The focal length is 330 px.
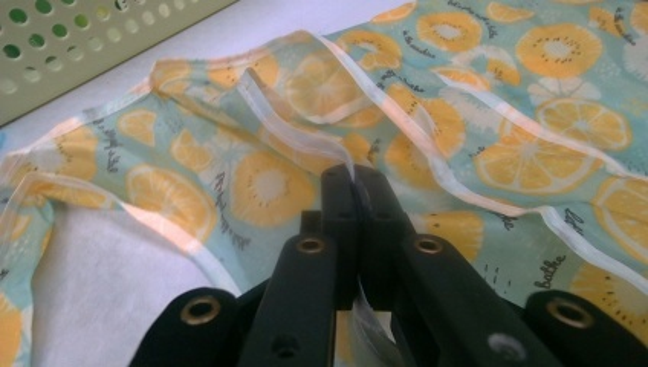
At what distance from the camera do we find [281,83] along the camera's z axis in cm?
21.0

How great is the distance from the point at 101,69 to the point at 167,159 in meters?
0.122

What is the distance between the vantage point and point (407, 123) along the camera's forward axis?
0.563 ft

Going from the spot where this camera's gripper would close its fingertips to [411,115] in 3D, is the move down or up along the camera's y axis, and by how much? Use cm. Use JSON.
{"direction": "up", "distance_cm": 4.5}

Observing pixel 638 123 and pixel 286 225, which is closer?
pixel 286 225

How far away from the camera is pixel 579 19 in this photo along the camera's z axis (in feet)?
0.768

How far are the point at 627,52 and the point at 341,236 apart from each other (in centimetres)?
25.4

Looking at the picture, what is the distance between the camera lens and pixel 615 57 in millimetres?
214

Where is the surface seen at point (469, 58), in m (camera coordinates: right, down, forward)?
(0.100, -0.085, 0.226)

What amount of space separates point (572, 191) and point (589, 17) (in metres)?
0.157

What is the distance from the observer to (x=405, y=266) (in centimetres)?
7.0

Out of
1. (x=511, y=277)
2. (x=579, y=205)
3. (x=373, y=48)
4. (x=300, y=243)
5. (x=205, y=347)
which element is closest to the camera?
(x=205, y=347)

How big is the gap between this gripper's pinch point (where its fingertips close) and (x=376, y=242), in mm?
35

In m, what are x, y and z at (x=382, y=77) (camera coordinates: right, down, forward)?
(0.038, -0.067, 0.211)

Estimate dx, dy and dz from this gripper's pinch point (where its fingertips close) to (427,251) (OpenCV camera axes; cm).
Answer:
(1.3, 0.8, -4.2)

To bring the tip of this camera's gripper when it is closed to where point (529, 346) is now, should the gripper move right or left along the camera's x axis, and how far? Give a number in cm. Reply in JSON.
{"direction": "right", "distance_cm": 2.1}

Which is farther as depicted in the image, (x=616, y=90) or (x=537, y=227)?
(x=616, y=90)

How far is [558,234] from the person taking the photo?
0.129 metres

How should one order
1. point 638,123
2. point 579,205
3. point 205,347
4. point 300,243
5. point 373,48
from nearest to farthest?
point 205,347 < point 300,243 < point 579,205 < point 638,123 < point 373,48

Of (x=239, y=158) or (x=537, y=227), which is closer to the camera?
(x=537, y=227)

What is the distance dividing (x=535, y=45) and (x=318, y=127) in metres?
0.168

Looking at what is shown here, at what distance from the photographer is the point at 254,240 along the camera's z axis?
0.149 metres

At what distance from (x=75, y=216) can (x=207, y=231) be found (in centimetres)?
7.2

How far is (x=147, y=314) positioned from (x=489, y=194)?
163 mm

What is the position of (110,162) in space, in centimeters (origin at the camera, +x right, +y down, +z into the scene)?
(-11.5, -1.1, 17.9)

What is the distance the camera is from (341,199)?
91 mm

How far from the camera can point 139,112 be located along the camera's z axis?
0.657 feet
